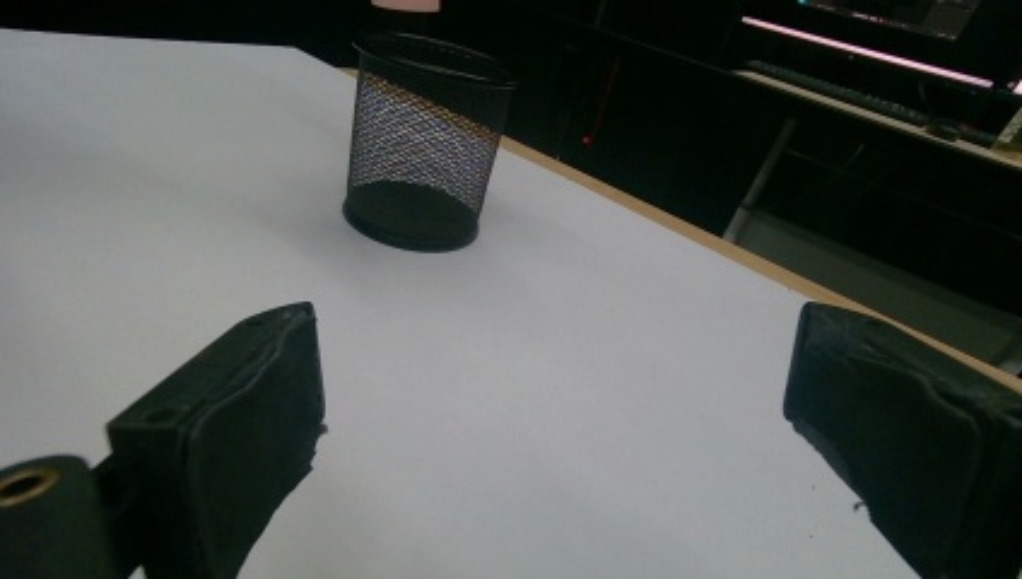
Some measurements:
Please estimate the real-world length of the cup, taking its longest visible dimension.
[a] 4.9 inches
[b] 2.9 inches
a

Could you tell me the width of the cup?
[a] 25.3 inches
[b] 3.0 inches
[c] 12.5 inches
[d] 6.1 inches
b

